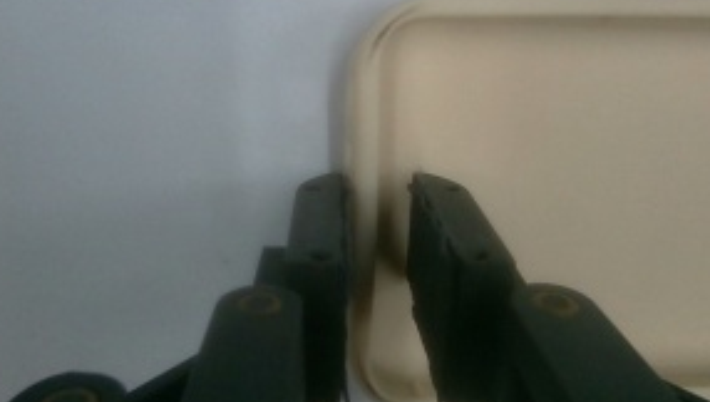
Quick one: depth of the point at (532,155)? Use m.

The camera is 0.116 meters from the point at (532,155).

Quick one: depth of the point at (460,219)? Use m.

The camera is 0.081 meters from the point at (460,219).

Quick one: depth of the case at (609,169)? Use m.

The camera is 0.119 meters from the case at (609,169).

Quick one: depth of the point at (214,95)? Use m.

The camera is 0.105 meters from the point at (214,95).

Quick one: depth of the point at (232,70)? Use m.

The camera is 0.104 meters from the point at (232,70).

